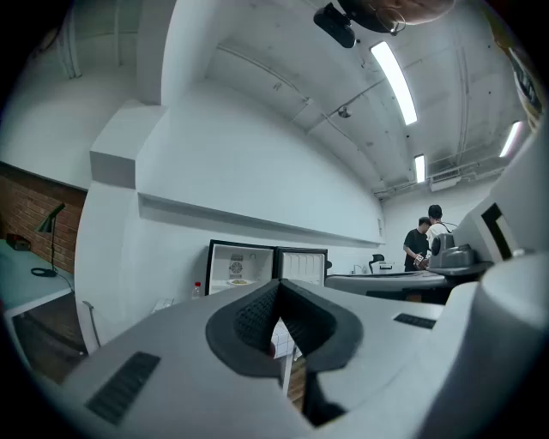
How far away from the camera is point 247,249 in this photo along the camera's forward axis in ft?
2.476

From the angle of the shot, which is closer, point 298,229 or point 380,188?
point 298,229

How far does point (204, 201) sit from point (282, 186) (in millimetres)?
748

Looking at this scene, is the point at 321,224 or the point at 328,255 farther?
the point at 328,255

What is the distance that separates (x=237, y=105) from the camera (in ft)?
3.723

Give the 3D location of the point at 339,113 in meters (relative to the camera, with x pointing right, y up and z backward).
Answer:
(0.857, 1.422, -1.361)

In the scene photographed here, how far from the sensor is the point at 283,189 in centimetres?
128.6

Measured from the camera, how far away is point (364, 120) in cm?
151.2

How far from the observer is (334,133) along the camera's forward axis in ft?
5.753

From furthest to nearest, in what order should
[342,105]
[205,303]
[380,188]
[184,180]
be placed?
[380,188] → [342,105] → [184,180] → [205,303]

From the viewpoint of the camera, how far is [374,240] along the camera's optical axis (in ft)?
8.814

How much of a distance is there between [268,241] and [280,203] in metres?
0.386

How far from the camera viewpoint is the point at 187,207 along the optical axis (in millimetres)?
888

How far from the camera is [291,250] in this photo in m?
0.820

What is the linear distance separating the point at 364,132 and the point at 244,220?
242.3cm

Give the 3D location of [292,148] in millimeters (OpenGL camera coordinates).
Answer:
(214, 873, -1495)

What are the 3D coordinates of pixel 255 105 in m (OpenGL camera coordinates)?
(-0.253, 1.384, -1.281)

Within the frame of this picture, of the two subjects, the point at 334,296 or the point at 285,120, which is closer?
the point at 334,296

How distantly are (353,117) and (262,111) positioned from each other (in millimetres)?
1394

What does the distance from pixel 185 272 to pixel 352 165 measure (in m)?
3.180

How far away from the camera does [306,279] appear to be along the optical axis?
31.72 inches

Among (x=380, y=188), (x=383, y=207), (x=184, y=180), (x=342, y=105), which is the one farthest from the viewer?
(x=383, y=207)

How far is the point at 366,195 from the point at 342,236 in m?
1.794
